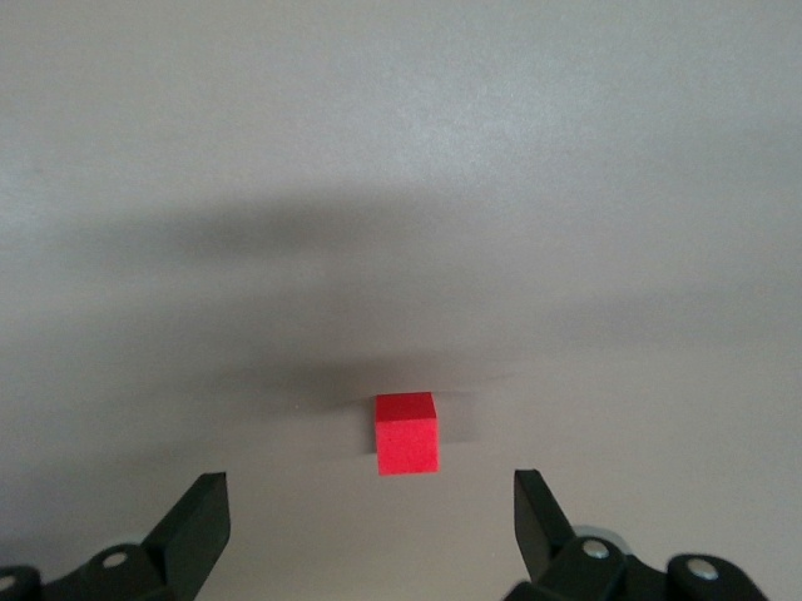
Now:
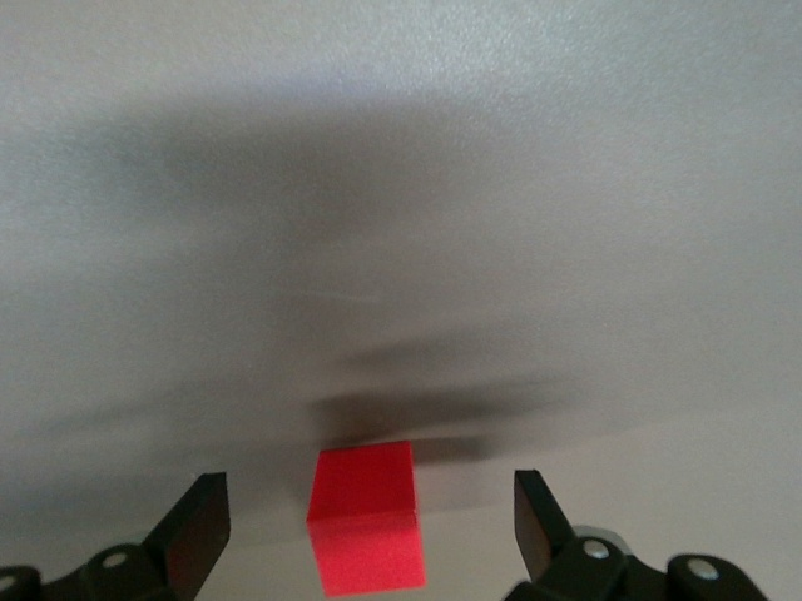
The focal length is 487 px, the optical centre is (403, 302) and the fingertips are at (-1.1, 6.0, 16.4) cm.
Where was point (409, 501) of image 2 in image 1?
[432, 416]
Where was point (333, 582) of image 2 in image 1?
[385, 465]
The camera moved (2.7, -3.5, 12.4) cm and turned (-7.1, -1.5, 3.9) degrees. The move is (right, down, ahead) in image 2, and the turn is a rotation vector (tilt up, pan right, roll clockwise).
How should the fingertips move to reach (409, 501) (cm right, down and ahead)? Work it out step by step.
Match in image 1: (432, 416)
Lens distortion: small
Corrected for the turn = (432, 416) rotated by (7.1, 1.5, -3.9) degrees = (450, 351)
Shift in y = 351 - 501 = -150 px
Pixels from centre = 351 - 302 = 49 px
Depth = (focal length × move down - pixels from centre × move ahead) / shift = (487 × (-3.5) - 49 × 12.4) / (-150) = (-1704.5 - 607.6) / (-150) = -2312.1 / (-150) = 15.4 cm
Right of the camera = (x - centre x) × depth / focal length = (409 - 403) × 15.4 / 487 = 0.2 cm
Down from the camera = (y - centre y) × depth / focal length = (501 - 302) × 15.4 / 487 = 6.3 cm
Offset = (right, down, depth) - fingertips = (0.2, 6.3, 15.4) - (-1.1, 6.0, 16.4) = (1.3, 0.3, -1.0) cm
Between the fingers? yes
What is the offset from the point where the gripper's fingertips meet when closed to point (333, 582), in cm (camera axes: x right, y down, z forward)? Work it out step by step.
Match in image 1: (385, 465)
Lens distortion: small
Corrected for the turn = (385, 465) rotated by (7.1, 1.5, -3.9) degrees = (407, 401)
Shift in y = 401 - 582 = -181 px
Pixels from centre = 401 - 302 = 99 px
Depth = (focal length × move down - pixels from centre × move ahead) / shift = (487 × (-3.5) - 99 × 12.4) / (-181) = (-1704.5 - 1227.6) / (-181) = -2932.1 / (-181) = 16.2 cm
Right of the camera = (x - centre x) × depth / focal length = (333 - 403) × 16.2 / 487 = -2.3 cm
Down from the camera = (y - centre y) × depth / focal length = (582 - 302) × 16.2 / 487 = 9.3 cm
Offset = (right, down, depth) - fingertips = (-2.3, 9.3, 16.2) - (-1.1, 6.0, 16.4) = (-1.2, 3.3, -0.2) cm
Between the fingers? no
